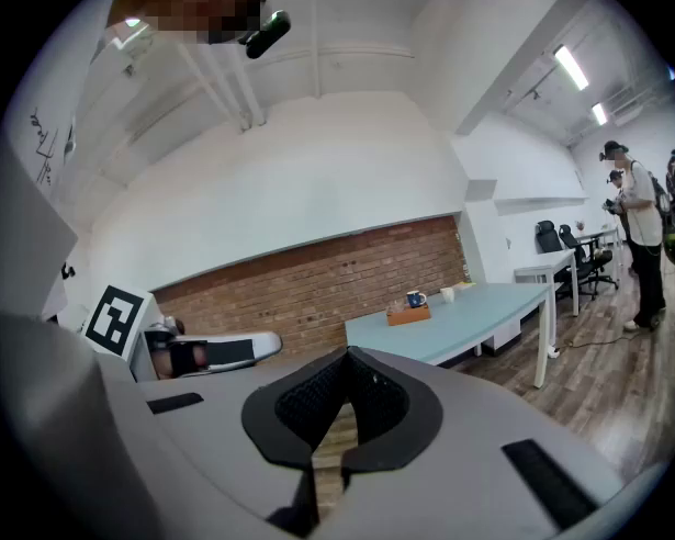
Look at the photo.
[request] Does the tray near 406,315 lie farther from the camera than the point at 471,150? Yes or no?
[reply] No.
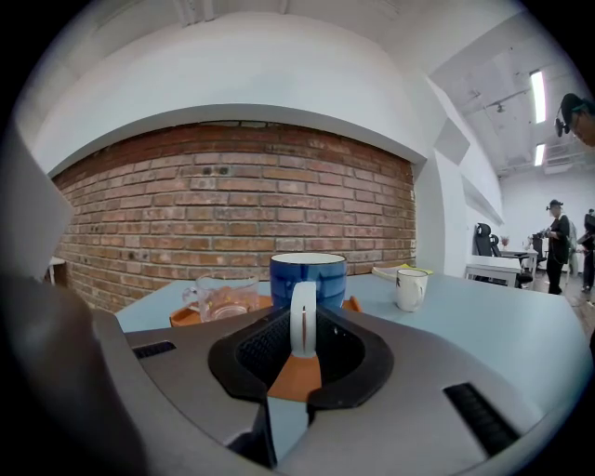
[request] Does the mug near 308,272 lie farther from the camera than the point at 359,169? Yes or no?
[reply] No.
